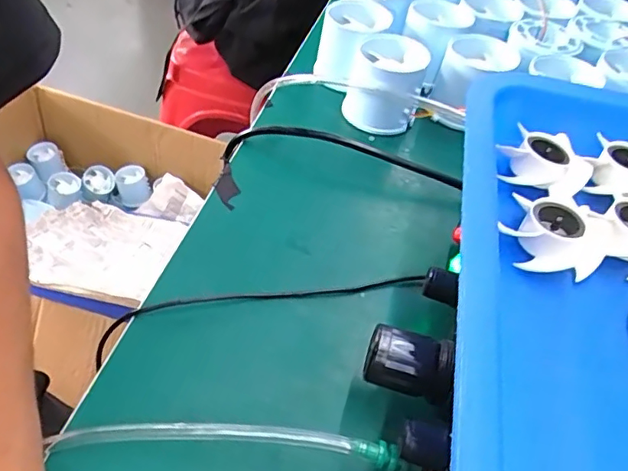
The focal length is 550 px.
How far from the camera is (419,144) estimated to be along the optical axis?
0.420m

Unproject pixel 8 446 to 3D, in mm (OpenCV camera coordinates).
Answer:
(-112, 77, 194)

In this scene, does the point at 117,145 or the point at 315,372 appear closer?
the point at 315,372

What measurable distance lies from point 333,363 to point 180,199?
0.689 m

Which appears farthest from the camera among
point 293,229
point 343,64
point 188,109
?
point 188,109

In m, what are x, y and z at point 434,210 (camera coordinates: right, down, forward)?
(0.079, -0.016, 0.366)

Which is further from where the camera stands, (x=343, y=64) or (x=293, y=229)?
(x=343, y=64)

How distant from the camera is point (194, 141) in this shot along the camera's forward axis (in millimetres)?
874

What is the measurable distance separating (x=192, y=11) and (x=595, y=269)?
802 millimetres

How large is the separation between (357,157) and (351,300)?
0.363ft

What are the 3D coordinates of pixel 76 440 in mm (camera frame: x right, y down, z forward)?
(-100, 86, 224)

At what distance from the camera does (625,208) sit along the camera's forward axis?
0.830ft

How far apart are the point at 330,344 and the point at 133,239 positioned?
61.0cm

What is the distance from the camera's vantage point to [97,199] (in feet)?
2.969

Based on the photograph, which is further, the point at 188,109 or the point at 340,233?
the point at 188,109

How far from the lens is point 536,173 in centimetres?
27.0

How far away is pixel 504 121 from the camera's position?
0.302 meters

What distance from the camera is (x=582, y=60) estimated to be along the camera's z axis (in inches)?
16.87

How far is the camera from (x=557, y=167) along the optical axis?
267 mm

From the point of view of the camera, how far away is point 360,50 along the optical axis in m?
0.379

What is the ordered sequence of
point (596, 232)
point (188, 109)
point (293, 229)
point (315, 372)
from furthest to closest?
point (188, 109) → point (293, 229) → point (315, 372) → point (596, 232)

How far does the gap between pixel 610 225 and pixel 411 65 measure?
0.664ft

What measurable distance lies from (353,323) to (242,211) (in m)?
0.103
